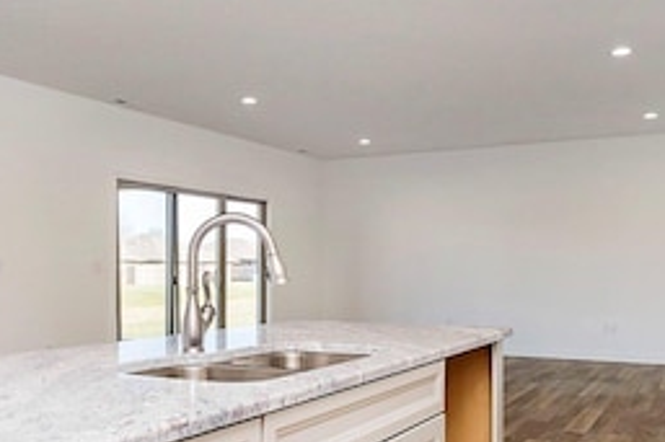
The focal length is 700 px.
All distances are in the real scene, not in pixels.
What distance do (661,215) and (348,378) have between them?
23.8 feet

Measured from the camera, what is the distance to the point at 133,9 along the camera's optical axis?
4110mm

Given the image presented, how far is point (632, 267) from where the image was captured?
25.8 ft

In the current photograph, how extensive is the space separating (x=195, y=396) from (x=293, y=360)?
2.95ft

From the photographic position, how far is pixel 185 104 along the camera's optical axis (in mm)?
6529

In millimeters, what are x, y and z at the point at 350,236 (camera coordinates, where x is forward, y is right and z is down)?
(9819, 265, 245)

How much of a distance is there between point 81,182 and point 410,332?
4.51 m

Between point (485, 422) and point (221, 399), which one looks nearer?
point (221, 399)

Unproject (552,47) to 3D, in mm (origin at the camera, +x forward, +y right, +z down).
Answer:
(4758, 1483, -1149)

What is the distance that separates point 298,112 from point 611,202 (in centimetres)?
382

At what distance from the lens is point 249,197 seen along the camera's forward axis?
8470mm

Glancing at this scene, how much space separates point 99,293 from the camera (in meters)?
6.39

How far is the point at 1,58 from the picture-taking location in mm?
5124

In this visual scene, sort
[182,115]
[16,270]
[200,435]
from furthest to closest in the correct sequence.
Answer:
[182,115] > [16,270] > [200,435]

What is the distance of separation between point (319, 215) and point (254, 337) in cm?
760

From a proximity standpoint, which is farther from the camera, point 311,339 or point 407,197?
point 407,197

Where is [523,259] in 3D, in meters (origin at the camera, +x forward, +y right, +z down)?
(8.52, 2.35, 0.50)

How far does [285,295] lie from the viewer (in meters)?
8.98

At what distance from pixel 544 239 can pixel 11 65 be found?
19.6ft

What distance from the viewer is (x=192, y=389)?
4.42ft

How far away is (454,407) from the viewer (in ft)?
8.49

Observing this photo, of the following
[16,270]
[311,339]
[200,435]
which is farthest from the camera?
[16,270]
